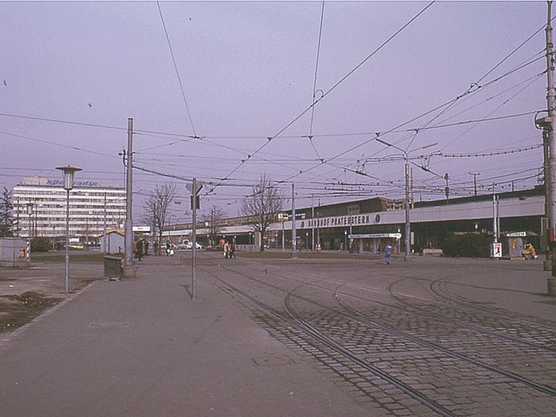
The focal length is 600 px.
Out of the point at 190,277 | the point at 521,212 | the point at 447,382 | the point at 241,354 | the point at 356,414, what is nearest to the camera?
the point at 356,414

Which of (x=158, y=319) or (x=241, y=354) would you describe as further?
(x=158, y=319)

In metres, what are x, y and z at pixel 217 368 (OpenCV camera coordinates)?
(-0.85, 2.27, 8.48)

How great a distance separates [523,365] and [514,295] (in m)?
12.0

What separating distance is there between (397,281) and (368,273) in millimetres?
5763

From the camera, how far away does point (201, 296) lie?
64.6ft

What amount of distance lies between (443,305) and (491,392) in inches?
405

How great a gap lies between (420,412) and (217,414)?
6.90 feet

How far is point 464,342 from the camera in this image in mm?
10448

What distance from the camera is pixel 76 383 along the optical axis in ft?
24.8

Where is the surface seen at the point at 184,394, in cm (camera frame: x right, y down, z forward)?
(-109, 218, 703)

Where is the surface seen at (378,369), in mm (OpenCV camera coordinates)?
(1389, 2228, 8269)

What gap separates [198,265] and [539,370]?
36249mm

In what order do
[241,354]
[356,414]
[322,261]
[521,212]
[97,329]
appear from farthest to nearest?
[521,212]
[322,261]
[97,329]
[241,354]
[356,414]

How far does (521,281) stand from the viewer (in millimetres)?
26407

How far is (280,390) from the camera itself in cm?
715

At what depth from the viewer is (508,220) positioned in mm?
73255

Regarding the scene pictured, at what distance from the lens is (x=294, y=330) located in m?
12.0

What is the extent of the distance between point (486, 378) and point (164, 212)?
240 feet

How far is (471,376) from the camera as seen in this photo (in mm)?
7748

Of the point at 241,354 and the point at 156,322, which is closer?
the point at 241,354

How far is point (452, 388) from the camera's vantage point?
714 centimetres

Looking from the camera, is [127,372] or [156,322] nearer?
[127,372]
